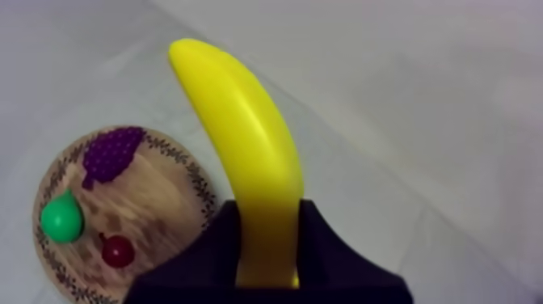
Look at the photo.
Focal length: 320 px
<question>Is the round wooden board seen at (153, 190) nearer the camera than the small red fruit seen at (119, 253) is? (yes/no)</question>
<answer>No</answer>
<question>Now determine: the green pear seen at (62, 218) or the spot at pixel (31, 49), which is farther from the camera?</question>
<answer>The spot at pixel (31, 49)</answer>
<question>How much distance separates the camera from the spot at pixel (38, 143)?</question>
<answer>Roughly 42.1 cm</answer>
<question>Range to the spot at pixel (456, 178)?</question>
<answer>Roughly 53.4 cm</answer>
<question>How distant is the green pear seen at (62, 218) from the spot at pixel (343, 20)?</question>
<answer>Roughly 51.8 cm</answer>
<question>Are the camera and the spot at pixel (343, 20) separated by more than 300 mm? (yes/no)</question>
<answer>Yes</answer>
